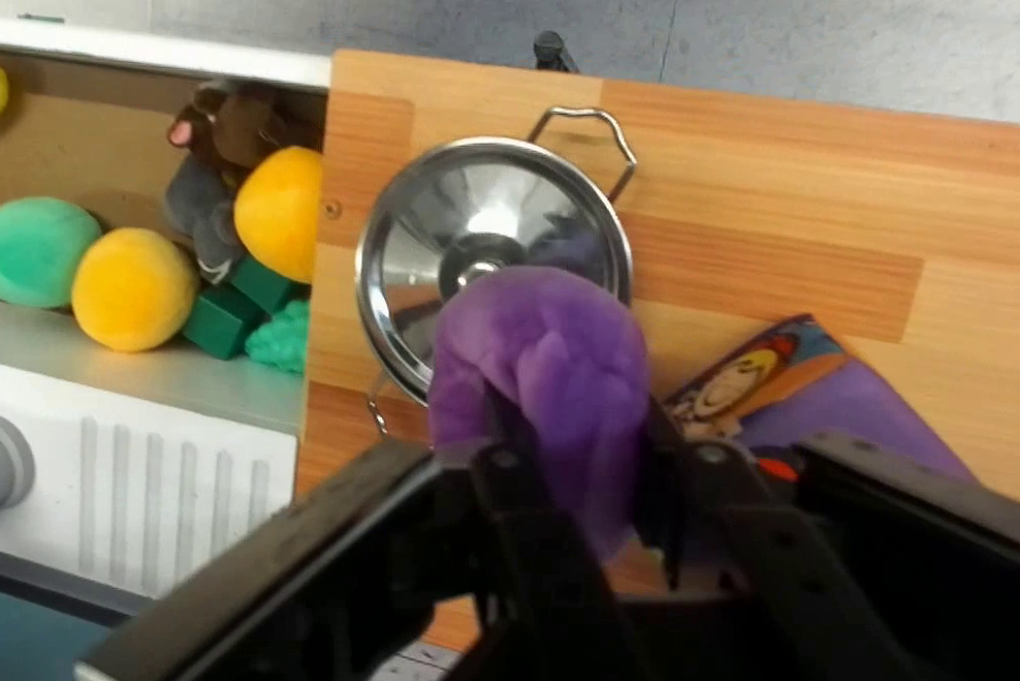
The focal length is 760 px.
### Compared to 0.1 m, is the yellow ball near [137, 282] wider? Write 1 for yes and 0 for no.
0

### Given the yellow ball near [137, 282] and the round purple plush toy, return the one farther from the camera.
The yellow ball is the more distant one.

